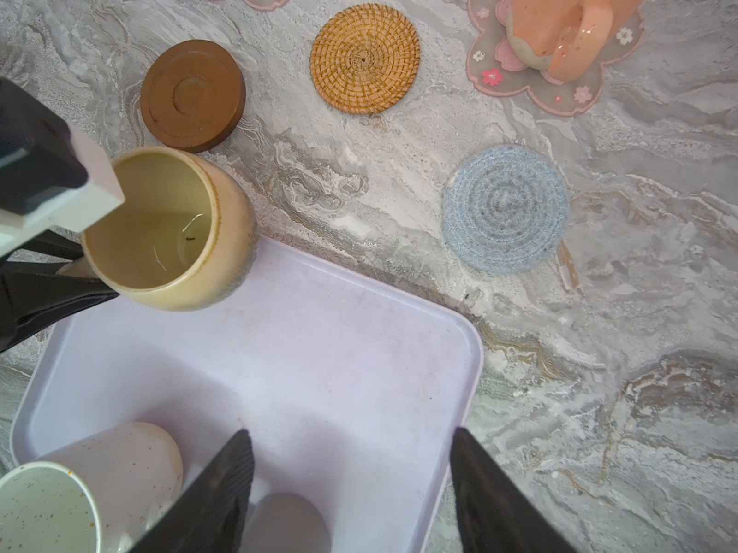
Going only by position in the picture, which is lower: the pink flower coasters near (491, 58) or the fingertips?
the fingertips

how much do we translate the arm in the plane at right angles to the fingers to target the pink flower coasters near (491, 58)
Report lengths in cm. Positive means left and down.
[-13.4, -12.5]

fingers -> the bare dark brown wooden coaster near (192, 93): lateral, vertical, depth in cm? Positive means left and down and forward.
[16.2, -9.8, 29.8]

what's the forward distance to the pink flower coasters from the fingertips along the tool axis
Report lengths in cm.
28.6

